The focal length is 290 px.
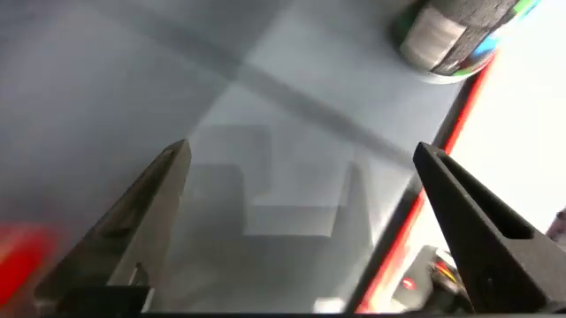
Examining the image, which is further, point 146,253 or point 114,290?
point 146,253

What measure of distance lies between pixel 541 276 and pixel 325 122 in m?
0.142

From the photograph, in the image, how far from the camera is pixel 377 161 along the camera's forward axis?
0.603 ft

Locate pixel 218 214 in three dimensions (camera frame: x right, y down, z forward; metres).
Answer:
(-0.039, 0.031, 0.180)

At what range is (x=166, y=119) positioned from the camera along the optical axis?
0.203 m

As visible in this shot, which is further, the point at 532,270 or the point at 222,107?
the point at 222,107

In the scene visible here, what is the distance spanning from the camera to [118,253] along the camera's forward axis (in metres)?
0.072

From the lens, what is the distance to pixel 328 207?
0.580 ft

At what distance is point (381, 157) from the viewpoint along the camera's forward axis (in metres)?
0.184

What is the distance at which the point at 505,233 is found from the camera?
0.289 feet

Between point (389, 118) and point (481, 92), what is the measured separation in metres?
0.070

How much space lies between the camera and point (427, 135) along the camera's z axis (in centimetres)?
18.7

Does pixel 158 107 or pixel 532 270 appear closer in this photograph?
pixel 532 270

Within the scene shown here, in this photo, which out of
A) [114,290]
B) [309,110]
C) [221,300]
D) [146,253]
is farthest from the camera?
[309,110]

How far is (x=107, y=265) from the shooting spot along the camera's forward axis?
0.226 feet

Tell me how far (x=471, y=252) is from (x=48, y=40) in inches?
11.97

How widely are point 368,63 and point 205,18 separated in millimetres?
131

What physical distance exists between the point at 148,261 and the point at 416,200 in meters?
0.151

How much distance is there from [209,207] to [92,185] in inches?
3.12

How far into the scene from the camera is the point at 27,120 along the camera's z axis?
8.15 inches

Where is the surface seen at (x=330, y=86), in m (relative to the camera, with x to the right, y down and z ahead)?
(0.034, -0.055, 0.204)

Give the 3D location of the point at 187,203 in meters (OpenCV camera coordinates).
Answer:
(-0.059, 0.025, 0.183)

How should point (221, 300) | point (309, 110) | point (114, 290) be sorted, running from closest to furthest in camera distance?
point (114, 290), point (221, 300), point (309, 110)
